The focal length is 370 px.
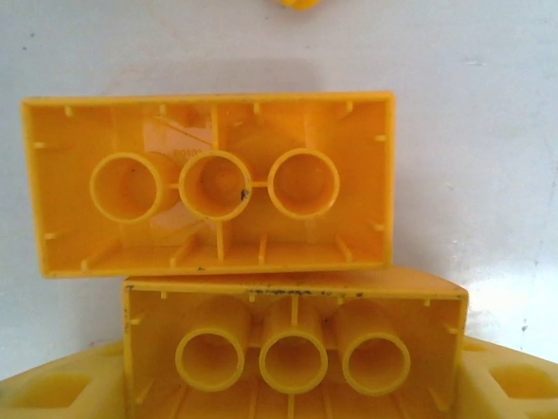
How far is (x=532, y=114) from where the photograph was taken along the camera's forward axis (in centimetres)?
8.7

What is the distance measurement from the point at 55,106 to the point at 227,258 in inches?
1.59

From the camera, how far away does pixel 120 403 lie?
6.5 centimetres

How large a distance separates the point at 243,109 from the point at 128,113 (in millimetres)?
23

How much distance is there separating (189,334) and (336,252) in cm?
3.2

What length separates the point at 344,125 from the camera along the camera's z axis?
0.239 ft

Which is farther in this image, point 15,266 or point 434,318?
point 15,266

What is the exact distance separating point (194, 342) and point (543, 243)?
0.087m

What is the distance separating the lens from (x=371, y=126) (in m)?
0.067

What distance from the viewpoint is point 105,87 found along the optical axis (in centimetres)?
8.5

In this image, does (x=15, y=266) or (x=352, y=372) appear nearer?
(x=352, y=372)

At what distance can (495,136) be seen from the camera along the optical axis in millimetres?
88

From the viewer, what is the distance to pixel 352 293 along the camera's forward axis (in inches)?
2.60

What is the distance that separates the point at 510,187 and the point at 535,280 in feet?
0.083

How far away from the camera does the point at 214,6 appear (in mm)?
83

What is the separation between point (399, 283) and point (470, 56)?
5.6 centimetres

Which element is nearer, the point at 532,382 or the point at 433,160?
the point at 532,382

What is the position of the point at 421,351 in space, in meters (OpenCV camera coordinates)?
(0.028, 0.028, 0.073)

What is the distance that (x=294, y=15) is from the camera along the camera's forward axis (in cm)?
8.3

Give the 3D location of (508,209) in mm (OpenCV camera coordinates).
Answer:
(57, 0, 90)

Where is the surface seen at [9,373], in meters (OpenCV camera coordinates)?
(-0.068, 0.041, 0.094)
